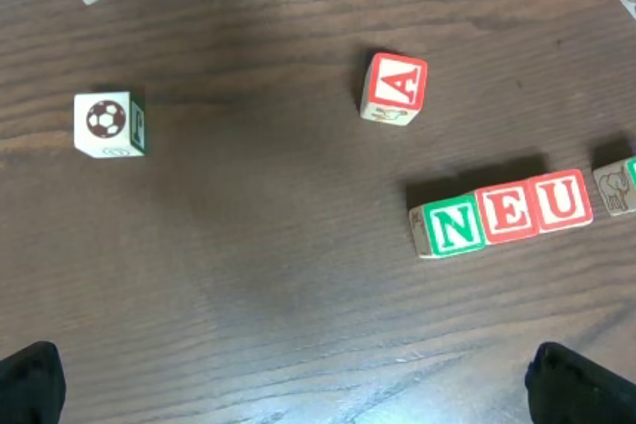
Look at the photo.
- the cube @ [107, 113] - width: 3.7cm
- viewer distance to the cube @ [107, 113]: 25.8cm
